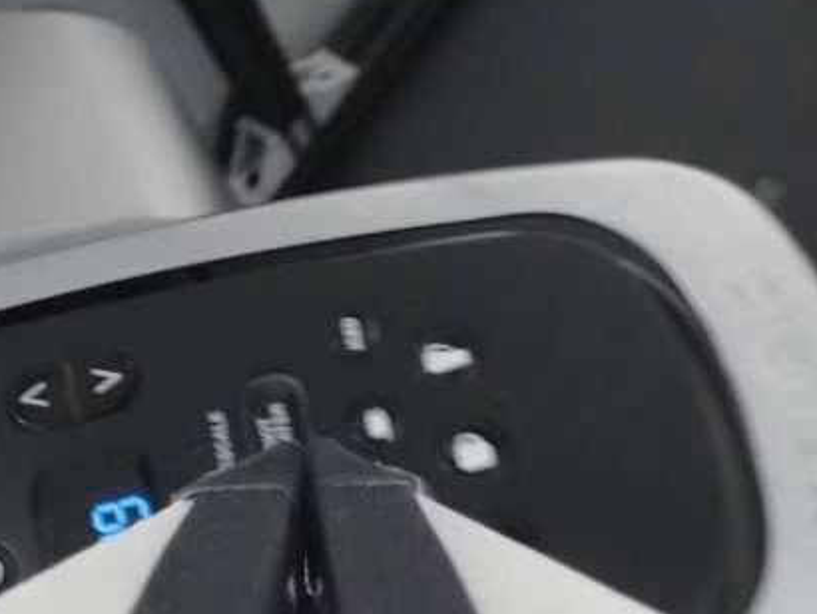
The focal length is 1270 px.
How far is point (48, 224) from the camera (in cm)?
22.3
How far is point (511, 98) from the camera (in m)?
0.501
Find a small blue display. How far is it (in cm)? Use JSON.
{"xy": [110, 513], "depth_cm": 19.6}
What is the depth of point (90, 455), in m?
0.199
